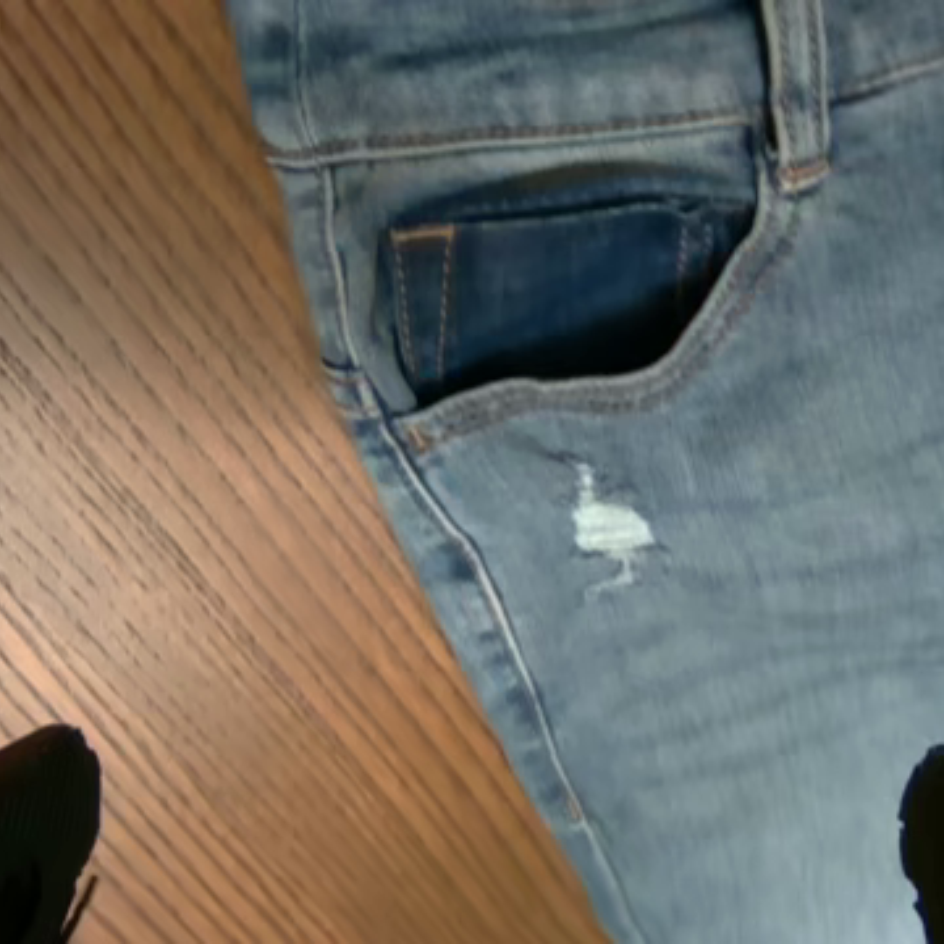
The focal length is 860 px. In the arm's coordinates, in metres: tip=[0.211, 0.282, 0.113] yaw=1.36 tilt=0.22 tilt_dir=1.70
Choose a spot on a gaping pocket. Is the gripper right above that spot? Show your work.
Gaping pocket: pixel (546, 284)
Spot straight below the gripper: (396, 426)
Offset right in the picture ≈ 0.037 m
Offset up in the picture ≈ 0.033 m
Picture right, in the arm's axes = (cos(yaw), sin(yaw)) = (cos(1.36), sin(1.36)) = (0.209, 0.978)
Picture up, in the arm's axes = (-sin(yaw), cos(yaw)) = (-0.978, 0.209)
Move = offset right × picture right + offset up × picture up = 0.037 × (0.209, 0.978) + 0.033 × (-0.978, 0.209) = (-0.025, 0.043) m
Goal = tip + move = (0.211, 0.282) + (-0.025, 0.043) = (0.186, 0.325) m
Length of the move = √((-0.025)² + 0.043²) = 0.050 m
Lined up (within 0.02 m)? 0.050 ≥ 0.02, so no
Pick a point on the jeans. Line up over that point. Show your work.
Jeans: pixel (827, 289)
Spot straight below the gripper: (396, 426)
Offset right in the picture ≈ 0.111 m
Offset up in the picture ≈ 0.031 m
Picture right, in the arm's axes = (cos(yaw), sin(yaw)) = (cos(1.36), sin(1.36)) = (0.209, 0.978)
Picture up, in the arm's axes = (-sin(yaw), cos(yaw)) = (-0.978, 0.209)
Move = offset right × picture right + offset up × picture up = 0.111 × (0.209, 0.978) + 0.031 × (-0.978, 0.209) = (-0.007, 0.115) m
Goal = tip + move = (0.211, 0.282) + (-0.007, 0.115) = (0.204, 0.397) m
Length of the move = √((-0.007)² + 0.115²) = 0.115 m
Lined up before the move (within 0.02 m)? 0.115 ≥ 0.02, so no
